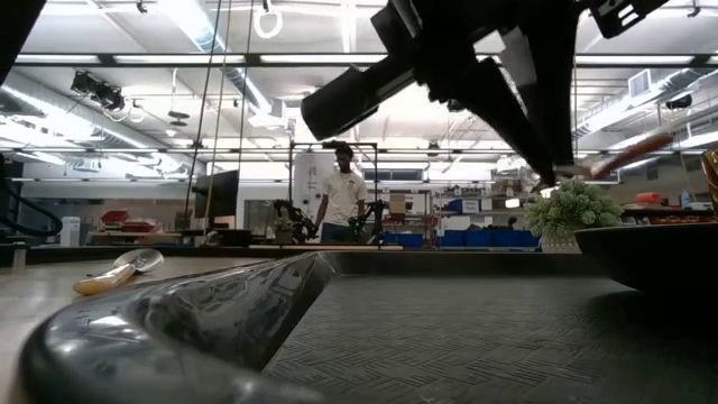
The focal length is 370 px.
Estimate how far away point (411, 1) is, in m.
0.162
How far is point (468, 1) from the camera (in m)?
0.168
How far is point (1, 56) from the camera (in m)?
0.335
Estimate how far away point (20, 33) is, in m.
0.331
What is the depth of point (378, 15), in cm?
23.3
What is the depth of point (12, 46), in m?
0.335
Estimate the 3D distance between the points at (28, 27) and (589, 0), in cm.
43.9
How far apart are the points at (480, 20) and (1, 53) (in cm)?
41.9
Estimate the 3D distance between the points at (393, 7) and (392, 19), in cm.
0.8
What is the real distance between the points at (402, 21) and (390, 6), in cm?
2.8
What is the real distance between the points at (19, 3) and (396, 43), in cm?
33.6
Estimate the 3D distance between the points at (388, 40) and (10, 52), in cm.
36.0
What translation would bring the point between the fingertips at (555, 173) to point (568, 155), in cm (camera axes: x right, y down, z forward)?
0.0, -0.8, -1.1
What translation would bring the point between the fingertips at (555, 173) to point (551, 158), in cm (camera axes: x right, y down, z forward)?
-0.8, -0.6, -1.0
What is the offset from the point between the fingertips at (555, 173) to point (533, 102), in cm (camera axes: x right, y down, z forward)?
-1.6, -3.3, -1.1
